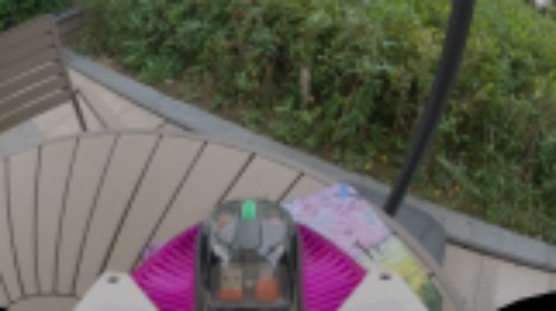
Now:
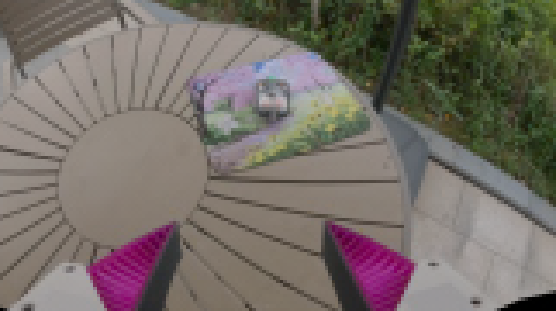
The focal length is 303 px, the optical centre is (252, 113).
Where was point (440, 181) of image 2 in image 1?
[458, 263]
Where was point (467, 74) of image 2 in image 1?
[477, 138]
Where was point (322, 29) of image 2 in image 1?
[315, 107]
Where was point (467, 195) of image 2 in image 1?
[486, 269]
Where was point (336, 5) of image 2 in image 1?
[330, 77]
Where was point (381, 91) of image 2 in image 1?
[401, 188]
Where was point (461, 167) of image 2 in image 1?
[477, 243]
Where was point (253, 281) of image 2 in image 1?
out of view
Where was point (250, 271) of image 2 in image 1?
out of view
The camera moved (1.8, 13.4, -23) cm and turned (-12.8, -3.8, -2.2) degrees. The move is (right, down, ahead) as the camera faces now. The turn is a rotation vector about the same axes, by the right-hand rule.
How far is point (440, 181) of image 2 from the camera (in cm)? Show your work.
In image 1: (458, 263)
Lens distortion: too large to triangulate
Depth by eye ≈ 128.4 cm
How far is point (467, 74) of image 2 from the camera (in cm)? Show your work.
In image 1: (477, 138)
Lens distortion: too large to triangulate
Depth by eye ≈ 134.7 cm
